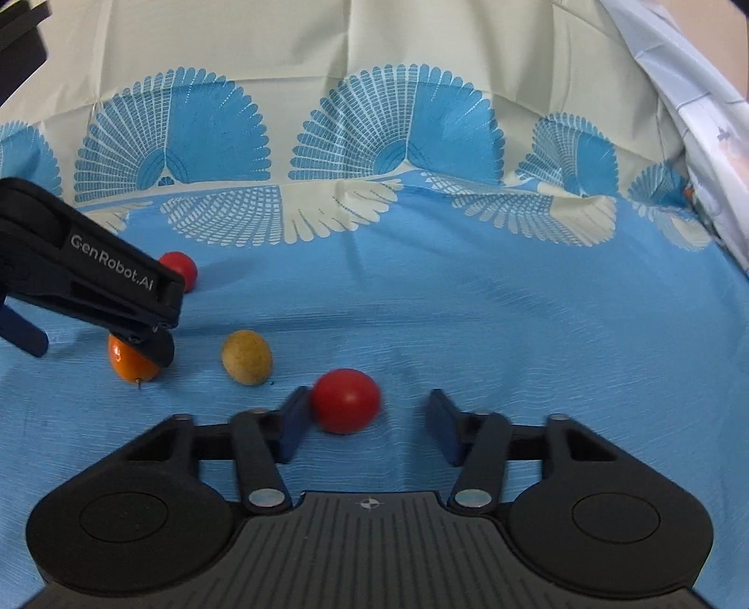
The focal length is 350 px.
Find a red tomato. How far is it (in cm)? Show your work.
Location: (344, 396)
Endpoints: (343, 369), (348, 433)
Size in pixels = √((348 − 343)² + (433 − 369)²) = 64 px
True size ≈ 2.7 cm
Depth = focal length × true size / size in pixels = 350 × 2.7 / 64 = 14.8 cm
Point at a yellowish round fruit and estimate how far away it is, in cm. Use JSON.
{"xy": [245, 352], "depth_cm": 16.0}
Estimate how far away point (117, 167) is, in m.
0.318
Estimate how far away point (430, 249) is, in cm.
26.5
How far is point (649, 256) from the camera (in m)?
0.302
